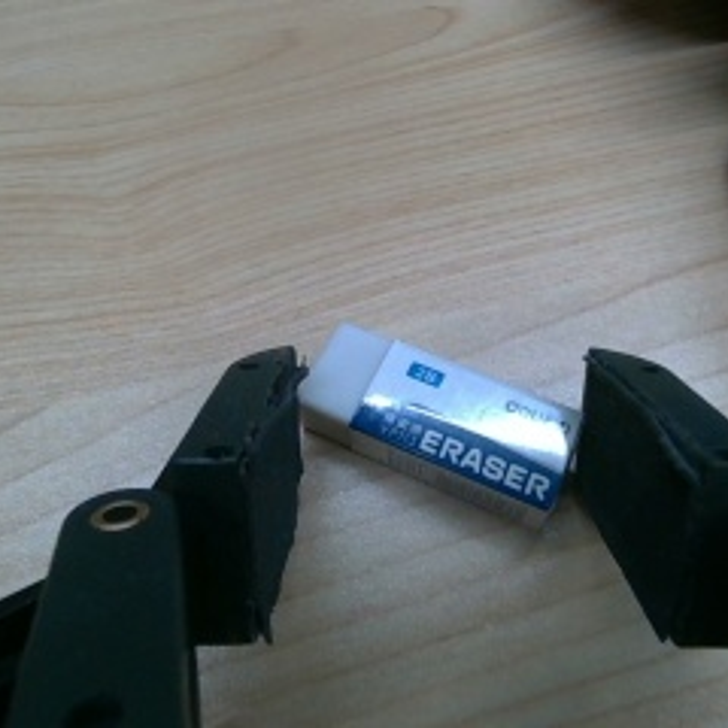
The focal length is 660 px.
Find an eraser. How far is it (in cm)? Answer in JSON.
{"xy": [462, 432], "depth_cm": 9.0}
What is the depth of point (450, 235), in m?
0.135
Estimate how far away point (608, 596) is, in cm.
9.9
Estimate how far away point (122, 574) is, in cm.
5.7
